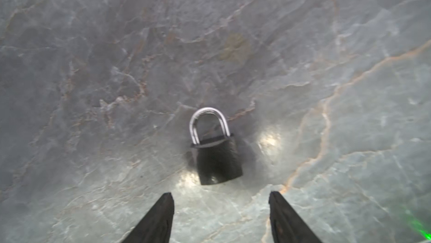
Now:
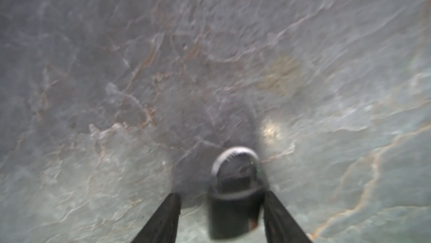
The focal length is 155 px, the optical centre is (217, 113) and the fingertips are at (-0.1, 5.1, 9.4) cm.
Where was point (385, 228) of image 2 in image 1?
[350, 175]
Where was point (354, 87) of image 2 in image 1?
[292, 51]
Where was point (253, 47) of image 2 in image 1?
[211, 29]
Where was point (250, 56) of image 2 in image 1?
[209, 36]
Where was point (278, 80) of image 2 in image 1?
[233, 52]
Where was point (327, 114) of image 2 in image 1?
[275, 74]
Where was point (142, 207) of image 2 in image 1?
[140, 167]
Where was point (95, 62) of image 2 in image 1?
[104, 53]
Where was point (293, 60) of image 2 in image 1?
[241, 36]
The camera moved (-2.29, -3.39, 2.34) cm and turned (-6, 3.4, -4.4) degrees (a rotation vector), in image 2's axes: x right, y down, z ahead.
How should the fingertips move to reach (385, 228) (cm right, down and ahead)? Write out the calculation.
Same point in image 1: (350, 175)
Lens distortion: small
Corrected for the turn = (350, 175) rotated by (6, -3.4, 4.4) degrees = (326, 163)
Shift in y = 163 - 228 = -65 px
Pixels from centre = 163 - 113 = 50 px
Depth = (focal length * move down - pixels from centre * move ahead) / shift = (155 * (-3.39) - 50 * 2.34) / (-65) = (-525.45 - 117) / (-65) = -642.45 / (-65) = 9.9 cm
Right of the camera ~ 10.7 cm
Down from the camera ~ 6.8 cm
Offset = (right, down, depth) - fingertips = (10.7, 6.8, 9.9) - (-0.1, 5.1, 9.4) = (10.8, 1.7, 0.5) cm
Would the fingertips close on that exact spot? no
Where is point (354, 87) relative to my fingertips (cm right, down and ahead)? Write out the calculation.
Same point in image 1: (292, 51)
Lens distortion: small
Corrected for the turn = (292, 51) rotated by (6, -3.4, 4.4) degrees = (289, 39)
Shift in x = 289 - 354 = -65 px
Pixels from centre = 289 - 217 = 72 px
Depth = (focal length * move right - pixels from centre * move ahead) / shift = (155 * (-2.29) - 72 * 2.34) / (-65) = (-354.95 - 168.48) / (-65) = -523.43 / (-65) = 8.1 cm
Right of the camera = (x - centre x) * depth / focal length = (354 - 217) * 8.1 / 155 = 7.2 cm
Down from the camera = (y - centre y) * depth / focal length = (87 - 113) * 8.1 / 155 = -1.4 cm
Offset = (right, down, depth) - fingertips = (7.2, -1.4, 8.1) - (-0.1, 5.1, 9.4) = (7.3, -6.5, -1.3) cm
Would the fingertips close on that exact spot? no
